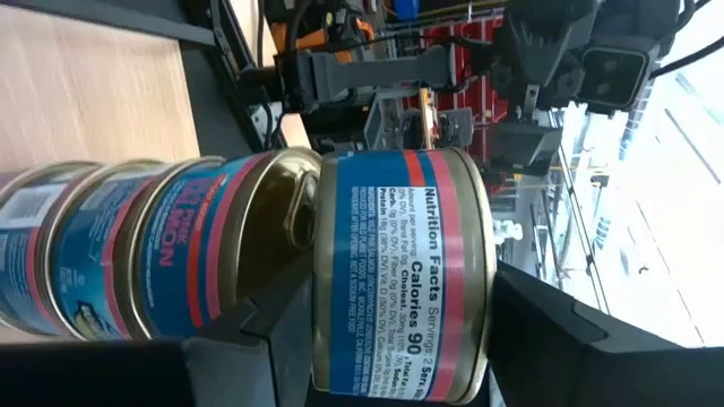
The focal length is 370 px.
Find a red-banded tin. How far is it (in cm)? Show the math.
Position in the image: (34, 193)
Opposite edges: (22, 330), (50, 165)
Apparent size = √((50 − 22)² + (330 − 165)²) = 167 px
Physical size ≈ 7.1 cm
Depth = focal length × physical size / apparent size = 370 × 7.1 / 167 = 15.7 cm
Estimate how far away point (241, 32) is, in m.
0.56
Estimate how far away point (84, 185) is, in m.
0.14
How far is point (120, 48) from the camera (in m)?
0.24
